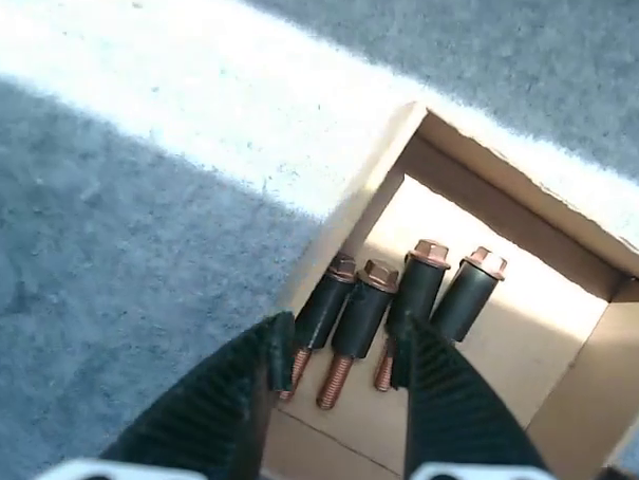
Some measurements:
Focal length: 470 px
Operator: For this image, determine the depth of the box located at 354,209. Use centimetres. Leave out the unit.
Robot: 17.2
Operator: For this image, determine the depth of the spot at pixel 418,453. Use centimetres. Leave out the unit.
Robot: 8.0
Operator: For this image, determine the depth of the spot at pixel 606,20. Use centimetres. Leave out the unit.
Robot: 21.8
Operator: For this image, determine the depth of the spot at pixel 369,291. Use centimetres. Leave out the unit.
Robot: 21.2
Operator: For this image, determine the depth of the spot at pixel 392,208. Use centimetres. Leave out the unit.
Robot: 22.4
